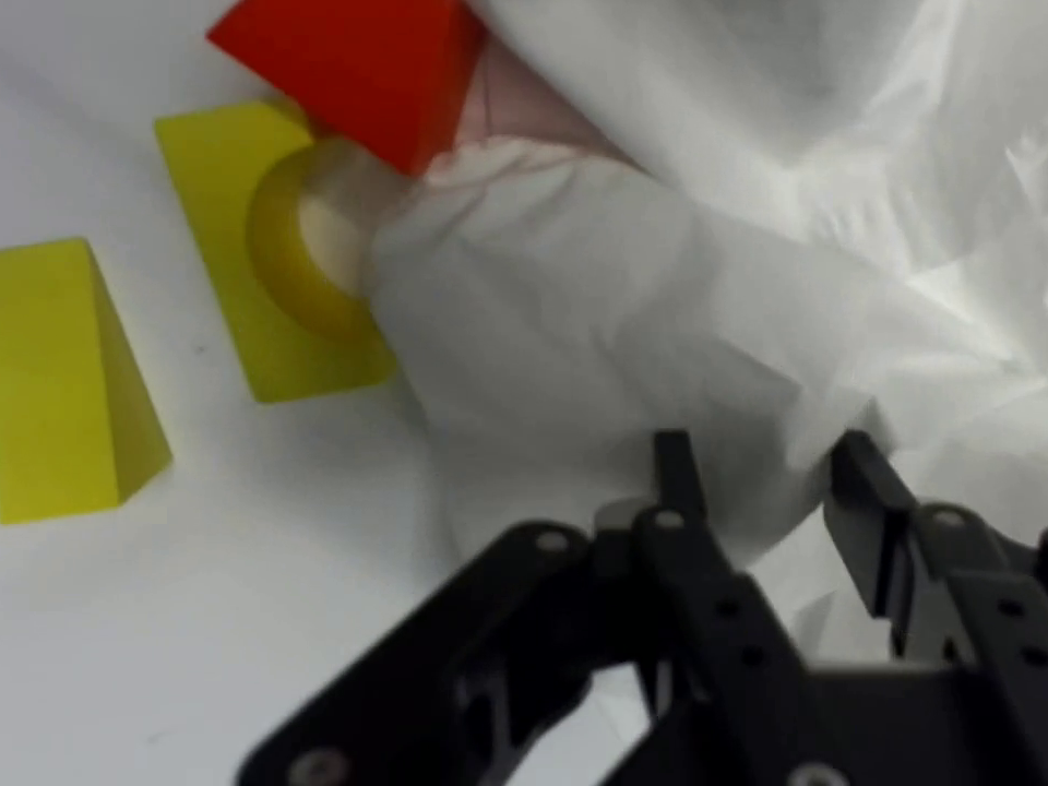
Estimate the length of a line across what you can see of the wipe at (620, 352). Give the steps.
Physical span ~ 12.5 cm
Opposite edges: (390, 343), (1025, 368)
Span in the image = sqrt((1025 - 390)**2 + (368 - 343)**2) = 635 px
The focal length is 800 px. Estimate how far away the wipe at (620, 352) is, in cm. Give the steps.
Depth = focal length * physical span / span in the image = 800 * 12.5 / 635 = 15.7 cm
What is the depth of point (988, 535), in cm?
12.4
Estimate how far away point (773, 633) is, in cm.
9.4
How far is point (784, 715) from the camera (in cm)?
7.7
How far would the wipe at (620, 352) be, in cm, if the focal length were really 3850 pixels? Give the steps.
Depth = focal length * physical span / span in the image = 3850 * 12.5 / 635 = 75.8 cm
